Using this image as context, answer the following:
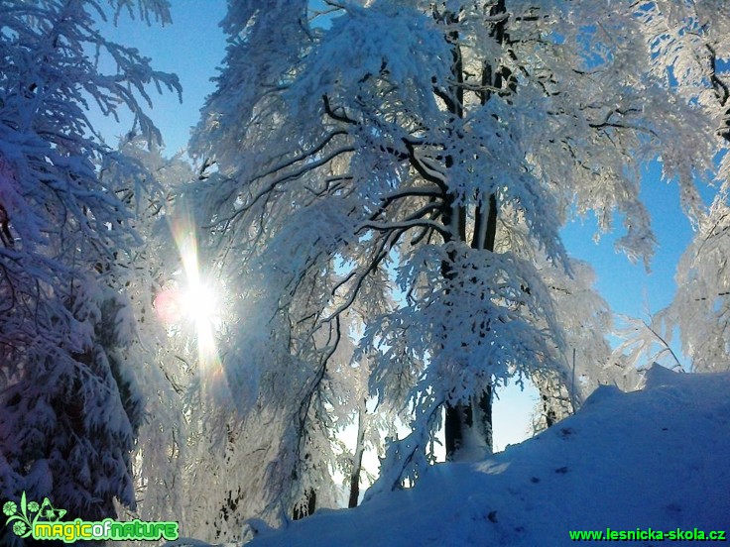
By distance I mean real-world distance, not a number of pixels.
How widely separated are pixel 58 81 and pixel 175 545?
4.54m

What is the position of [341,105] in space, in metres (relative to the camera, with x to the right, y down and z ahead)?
(-0.30, -2.14, 6.49)

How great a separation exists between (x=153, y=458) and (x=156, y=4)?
6.82 metres

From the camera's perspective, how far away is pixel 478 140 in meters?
6.07

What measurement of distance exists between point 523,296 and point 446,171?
1.90 m

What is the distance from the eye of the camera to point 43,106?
469 centimetres

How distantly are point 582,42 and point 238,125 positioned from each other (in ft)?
17.5

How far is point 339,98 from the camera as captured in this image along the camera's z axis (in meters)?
6.28

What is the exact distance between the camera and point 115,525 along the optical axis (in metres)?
6.49

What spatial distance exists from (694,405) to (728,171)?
8.05m

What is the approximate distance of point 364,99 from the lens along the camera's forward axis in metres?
6.37

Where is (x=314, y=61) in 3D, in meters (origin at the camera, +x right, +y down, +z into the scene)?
(-0.57, -2.41, 5.79)

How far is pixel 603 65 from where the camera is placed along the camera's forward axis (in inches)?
315

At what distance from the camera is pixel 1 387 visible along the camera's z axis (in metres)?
6.42

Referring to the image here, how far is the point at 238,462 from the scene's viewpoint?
9.76 m

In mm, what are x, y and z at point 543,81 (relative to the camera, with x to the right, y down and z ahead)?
(2898, -3124, 8281)

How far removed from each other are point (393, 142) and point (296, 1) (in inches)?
85.8

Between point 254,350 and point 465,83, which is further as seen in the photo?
point 465,83

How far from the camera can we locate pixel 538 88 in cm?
733

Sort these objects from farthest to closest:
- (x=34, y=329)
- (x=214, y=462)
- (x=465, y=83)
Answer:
(x=214, y=462)
(x=465, y=83)
(x=34, y=329)

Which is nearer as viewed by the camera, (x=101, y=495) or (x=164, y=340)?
(x=101, y=495)

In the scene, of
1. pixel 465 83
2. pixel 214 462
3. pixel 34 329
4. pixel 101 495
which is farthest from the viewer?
pixel 214 462
